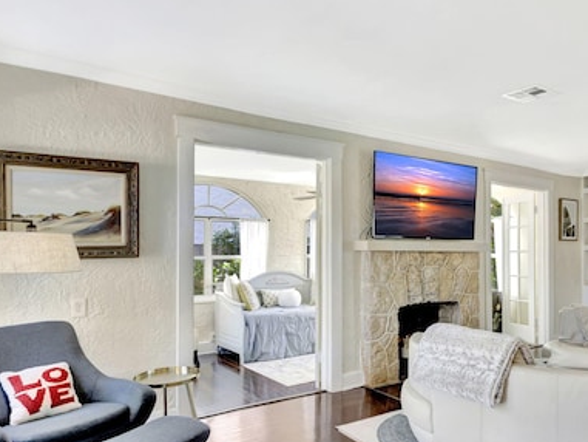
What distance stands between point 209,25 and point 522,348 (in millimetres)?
2372

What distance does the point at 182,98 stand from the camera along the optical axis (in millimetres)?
3832

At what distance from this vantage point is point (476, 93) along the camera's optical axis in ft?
11.8

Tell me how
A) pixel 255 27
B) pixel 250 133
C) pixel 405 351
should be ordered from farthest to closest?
pixel 405 351 > pixel 250 133 > pixel 255 27

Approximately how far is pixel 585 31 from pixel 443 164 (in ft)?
8.69

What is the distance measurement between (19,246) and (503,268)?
20.0 ft

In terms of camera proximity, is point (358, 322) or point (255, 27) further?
point (358, 322)

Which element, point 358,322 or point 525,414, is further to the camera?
point 358,322

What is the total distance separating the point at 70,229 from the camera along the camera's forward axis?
3.41 m

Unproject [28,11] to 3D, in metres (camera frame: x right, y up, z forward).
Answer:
(-1.30, 1.04, 2.75)

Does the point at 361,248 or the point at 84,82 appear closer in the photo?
the point at 84,82

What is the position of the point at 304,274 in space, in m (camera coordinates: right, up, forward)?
(0.20, -0.86, 7.85)

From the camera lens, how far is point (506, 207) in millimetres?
6793

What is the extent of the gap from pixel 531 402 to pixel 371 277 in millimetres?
2410

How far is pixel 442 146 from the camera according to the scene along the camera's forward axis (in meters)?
5.18

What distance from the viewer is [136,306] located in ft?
11.8

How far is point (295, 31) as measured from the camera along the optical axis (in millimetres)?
2764

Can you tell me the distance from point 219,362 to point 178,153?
9.81 ft

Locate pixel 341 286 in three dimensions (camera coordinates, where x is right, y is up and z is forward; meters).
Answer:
(0.45, -0.61, 4.49)

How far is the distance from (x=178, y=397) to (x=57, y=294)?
3.73ft

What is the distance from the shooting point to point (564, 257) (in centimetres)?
630

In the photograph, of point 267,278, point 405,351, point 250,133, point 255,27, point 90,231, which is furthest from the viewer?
point 267,278

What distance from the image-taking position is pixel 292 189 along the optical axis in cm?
794
